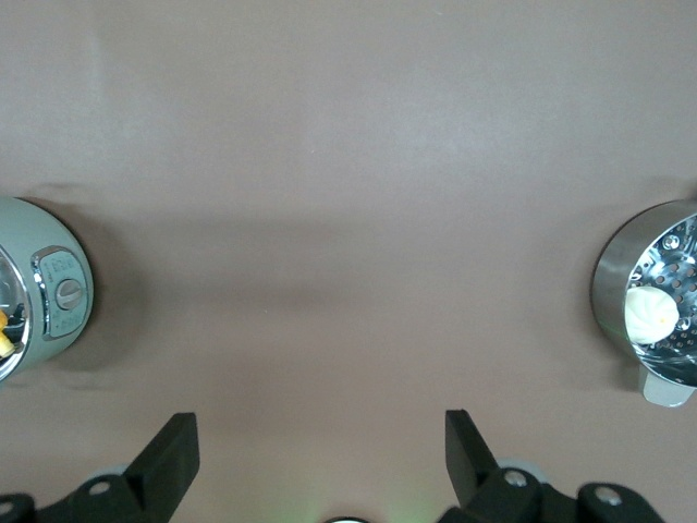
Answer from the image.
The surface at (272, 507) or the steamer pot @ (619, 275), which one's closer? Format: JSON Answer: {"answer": "steamer pot @ (619, 275)"}
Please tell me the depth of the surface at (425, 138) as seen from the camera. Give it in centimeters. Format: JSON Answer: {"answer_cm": 56.1}
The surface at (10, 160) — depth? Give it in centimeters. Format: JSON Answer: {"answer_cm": 59.9}
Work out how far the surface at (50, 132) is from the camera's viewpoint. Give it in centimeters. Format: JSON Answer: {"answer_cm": 58.7}
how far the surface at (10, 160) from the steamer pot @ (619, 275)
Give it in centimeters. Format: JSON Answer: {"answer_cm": 85.0}
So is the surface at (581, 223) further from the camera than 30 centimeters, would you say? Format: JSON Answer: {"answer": true}
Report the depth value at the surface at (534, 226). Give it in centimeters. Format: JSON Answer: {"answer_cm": 57.8}
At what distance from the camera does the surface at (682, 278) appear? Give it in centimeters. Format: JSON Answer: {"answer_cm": 58.1}
